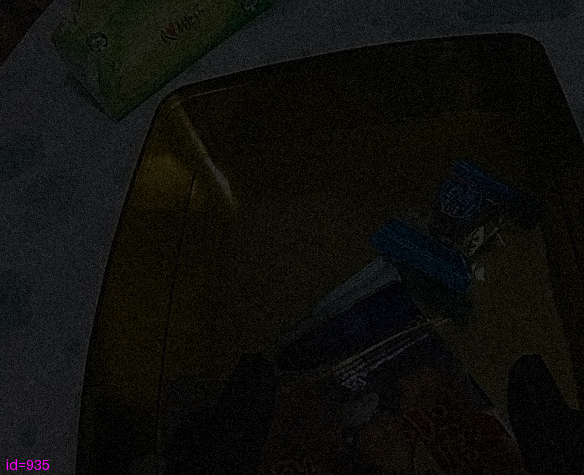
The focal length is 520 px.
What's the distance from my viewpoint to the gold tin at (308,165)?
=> 249 millimetres
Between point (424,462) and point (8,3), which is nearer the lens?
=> point (424,462)
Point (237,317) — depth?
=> 220 millimetres
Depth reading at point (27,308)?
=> 264 millimetres
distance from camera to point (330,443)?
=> 145 millimetres
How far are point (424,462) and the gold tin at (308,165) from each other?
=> 157 millimetres
